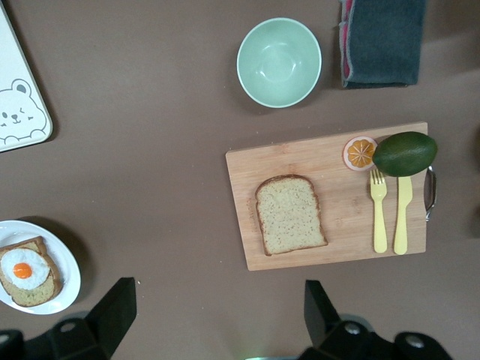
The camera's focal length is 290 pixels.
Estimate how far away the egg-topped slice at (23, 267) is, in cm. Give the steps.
Physical span ≈ 9.3 cm
Opposite edges: (4, 254), (43, 281)
Span in the image = √((43 - 4)² + (281 - 254)²) = 47 px
Depth = focal length × physical span / span in the image = 290 × 9.3 / 47 = 57.4 cm
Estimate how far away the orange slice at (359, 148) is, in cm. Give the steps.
Physical span ≈ 5.8 cm
Opposite edges: (355, 170), (362, 135)
Span in the image = √((362 - 355)² + (170 - 135)²) = 36 px
Depth = focal length × physical span / span in the image = 290 × 5.8 / 36 = 46.7 cm
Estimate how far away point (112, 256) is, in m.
0.598
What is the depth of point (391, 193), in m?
0.491
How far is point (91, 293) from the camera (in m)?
0.633
